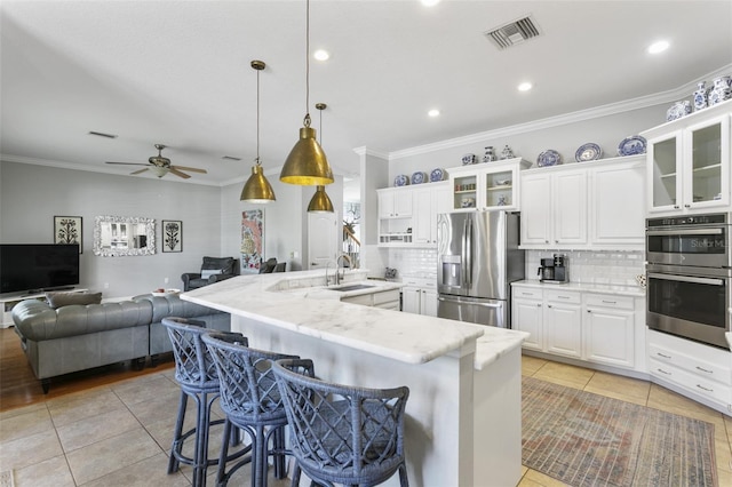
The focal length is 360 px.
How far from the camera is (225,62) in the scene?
300 centimetres

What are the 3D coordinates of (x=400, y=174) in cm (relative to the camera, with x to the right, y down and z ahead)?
(58, -115, 602)

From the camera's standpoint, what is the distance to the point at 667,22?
2.49 meters

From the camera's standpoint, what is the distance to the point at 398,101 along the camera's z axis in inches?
152

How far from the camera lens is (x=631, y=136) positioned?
12.6ft

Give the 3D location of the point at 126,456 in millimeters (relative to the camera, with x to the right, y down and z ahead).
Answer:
(-1590, 1415, 2396)

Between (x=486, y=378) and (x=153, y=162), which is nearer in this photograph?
(x=486, y=378)

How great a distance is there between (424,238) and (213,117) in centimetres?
325

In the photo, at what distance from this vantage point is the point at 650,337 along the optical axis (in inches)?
135

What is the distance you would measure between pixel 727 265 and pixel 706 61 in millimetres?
1717

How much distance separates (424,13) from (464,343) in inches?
84.6

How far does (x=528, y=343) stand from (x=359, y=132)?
341 cm

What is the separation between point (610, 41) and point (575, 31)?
1.16ft

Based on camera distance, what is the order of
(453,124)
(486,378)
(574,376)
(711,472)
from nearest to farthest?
(486,378)
(711,472)
(574,376)
(453,124)

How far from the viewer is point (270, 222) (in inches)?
317

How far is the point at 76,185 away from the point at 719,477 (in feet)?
30.8

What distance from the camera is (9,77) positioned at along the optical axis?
3.25 meters

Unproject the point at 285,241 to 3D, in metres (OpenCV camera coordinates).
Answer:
(-1.72, -0.04, 7.70)

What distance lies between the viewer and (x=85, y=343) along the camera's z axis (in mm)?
3568

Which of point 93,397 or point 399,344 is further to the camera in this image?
point 93,397

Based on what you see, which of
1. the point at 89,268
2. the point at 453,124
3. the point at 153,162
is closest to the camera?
the point at 453,124

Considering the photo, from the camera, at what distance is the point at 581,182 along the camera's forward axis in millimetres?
4004

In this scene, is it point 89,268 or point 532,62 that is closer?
point 532,62
